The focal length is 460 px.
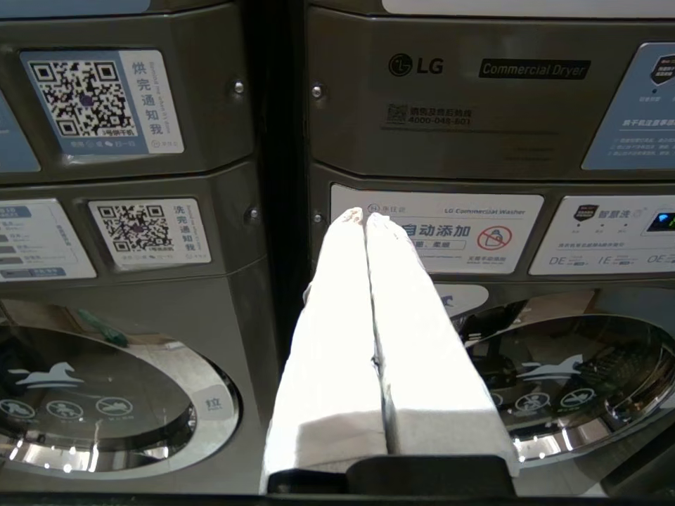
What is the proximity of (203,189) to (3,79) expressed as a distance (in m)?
0.166

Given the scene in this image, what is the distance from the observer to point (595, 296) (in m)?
0.560

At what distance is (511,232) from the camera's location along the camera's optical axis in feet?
1.500

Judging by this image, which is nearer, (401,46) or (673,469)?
(401,46)

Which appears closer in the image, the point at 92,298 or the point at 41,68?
the point at 41,68

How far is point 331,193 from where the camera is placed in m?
0.438

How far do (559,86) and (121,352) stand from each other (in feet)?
1.911

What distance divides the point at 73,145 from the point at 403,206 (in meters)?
0.286

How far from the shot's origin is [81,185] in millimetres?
396

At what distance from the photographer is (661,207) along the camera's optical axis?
1.441ft

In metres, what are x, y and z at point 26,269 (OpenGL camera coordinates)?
(-0.318, -0.017, -0.459)

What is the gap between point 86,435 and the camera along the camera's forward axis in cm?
77.6

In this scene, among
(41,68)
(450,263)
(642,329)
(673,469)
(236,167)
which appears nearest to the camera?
(41,68)

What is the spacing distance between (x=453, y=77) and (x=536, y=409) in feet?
2.051

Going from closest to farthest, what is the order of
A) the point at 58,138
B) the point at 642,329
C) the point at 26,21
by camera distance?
1. the point at 26,21
2. the point at 58,138
3. the point at 642,329

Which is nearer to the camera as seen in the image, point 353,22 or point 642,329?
point 353,22

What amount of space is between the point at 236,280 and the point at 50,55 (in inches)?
11.03

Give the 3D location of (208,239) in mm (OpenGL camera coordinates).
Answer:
(-131, 13, -465)

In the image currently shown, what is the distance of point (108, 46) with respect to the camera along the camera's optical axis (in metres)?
0.317

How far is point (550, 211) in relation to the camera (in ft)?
1.441

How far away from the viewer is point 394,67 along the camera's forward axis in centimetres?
33.6

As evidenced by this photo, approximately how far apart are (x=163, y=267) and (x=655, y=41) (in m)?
0.462

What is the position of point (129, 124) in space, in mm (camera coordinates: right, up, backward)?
(-165, 102, -361)
